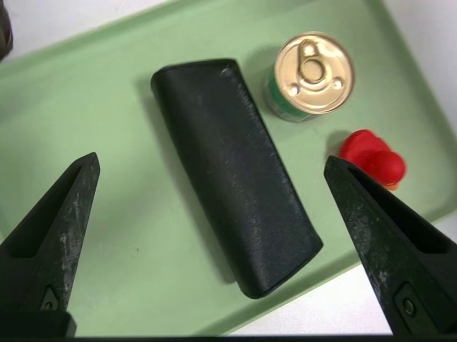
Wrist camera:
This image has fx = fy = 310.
How wide is the long black case located at (233,171), so I know how far to open the claw? [centimeters] No need to be exact.
~7 cm

Say the depth of the tin can located at (312,76). [centimeters] No need to be exact.
~24 cm

Measure the long black case located at (233,171) for me, longest side. [centimeters] No need to be exact.
~17 cm

